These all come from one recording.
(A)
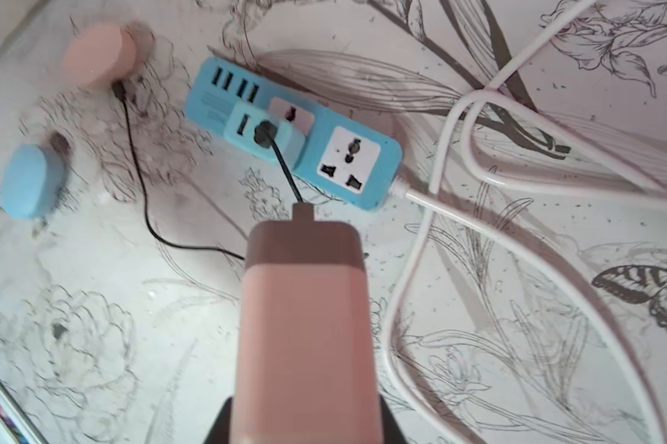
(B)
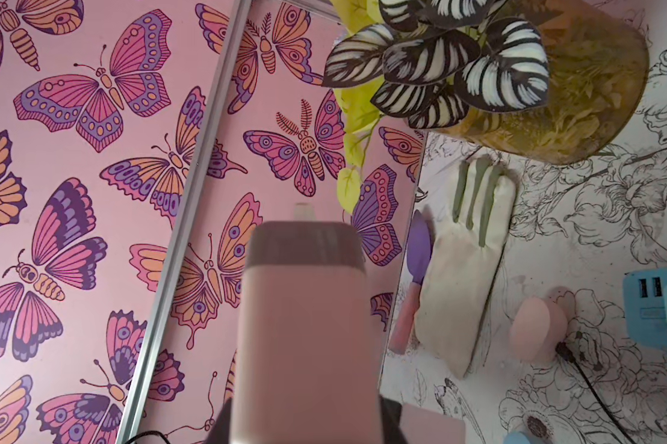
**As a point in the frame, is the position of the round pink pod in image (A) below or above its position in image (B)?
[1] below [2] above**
[2]

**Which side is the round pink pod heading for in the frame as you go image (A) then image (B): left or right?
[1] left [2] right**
[2]

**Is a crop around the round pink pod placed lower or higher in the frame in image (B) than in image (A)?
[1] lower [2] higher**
[1]

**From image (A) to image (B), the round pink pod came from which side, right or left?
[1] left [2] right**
[1]

